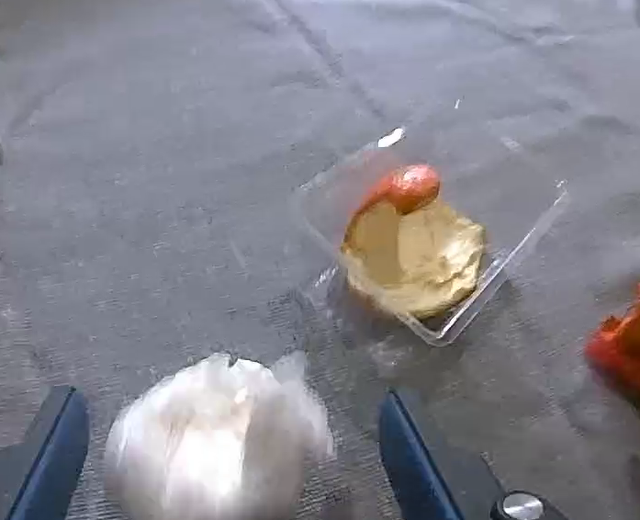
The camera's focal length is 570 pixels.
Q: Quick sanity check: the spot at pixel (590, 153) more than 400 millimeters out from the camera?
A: no
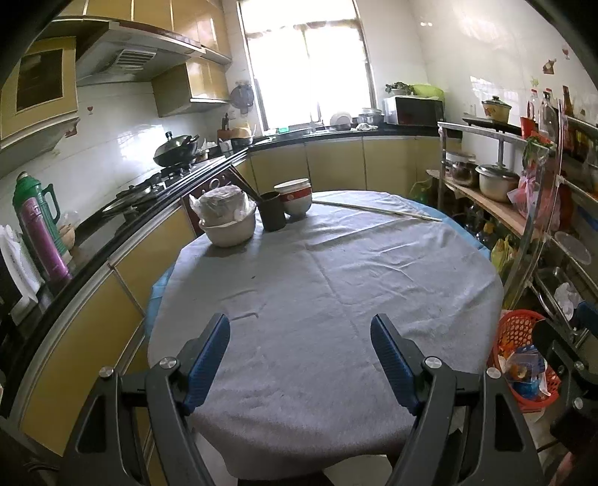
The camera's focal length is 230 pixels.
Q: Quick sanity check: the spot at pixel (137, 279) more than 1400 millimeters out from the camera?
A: no
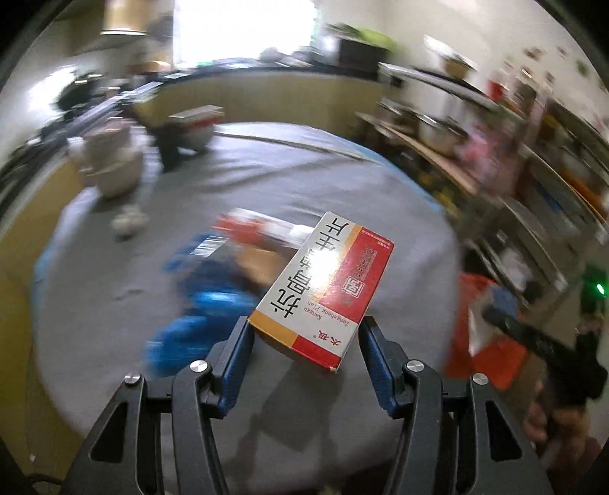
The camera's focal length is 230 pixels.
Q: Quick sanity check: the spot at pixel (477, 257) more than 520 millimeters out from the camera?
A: yes
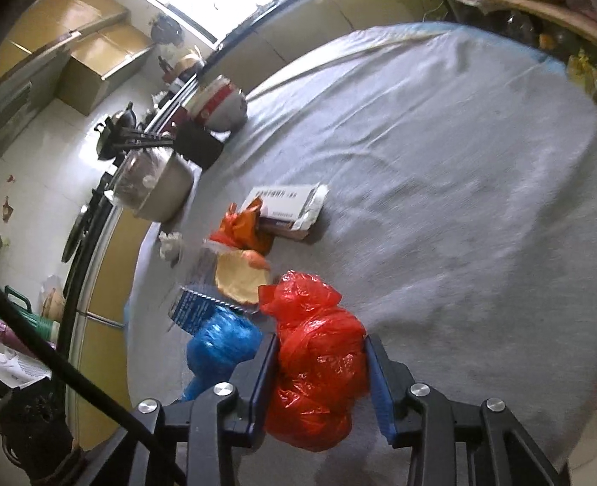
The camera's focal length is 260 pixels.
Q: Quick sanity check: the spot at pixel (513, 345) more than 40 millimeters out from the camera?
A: yes
